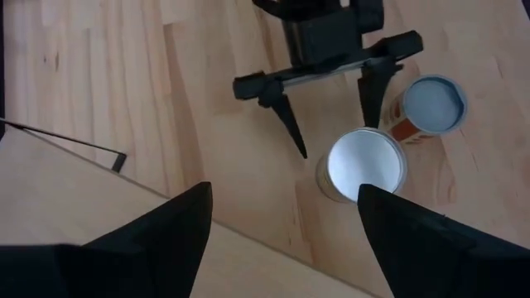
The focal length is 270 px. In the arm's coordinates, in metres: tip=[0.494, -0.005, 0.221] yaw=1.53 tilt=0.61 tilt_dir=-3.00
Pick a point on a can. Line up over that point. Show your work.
Can: pixel (365, 161)
Going straight down, the gripper lands at: (298, 213)
Offset right in the picture ≈ 0.059 m
Offset up in the picture ≈ 0.041 m
Picture right, in the arm's axes = (cos(yaw), sin(yaw)) = (cos(1.53), sin(1.53)) = (0.041, 0.999)
Picture up, in the arm's axes = (-sin(yaw), cos(yaw)) = (-0.999, 0.041)
Move = offset right × picture right + offset up × picture up = 0.059 × (0.041, 0.999) + 0.041 × (-0.999, 0.041) = (-0.039, 0.061) m
New position = tip + move = (0.494, -0.005) + (-0.039, 0.061) = (0.455, 0.056) m
Distance to move = √((-0.039)² + 0.061²) = 0.072 m
Already lined up (within 0.02 m)? 0.072 ≥ 0.02, so no
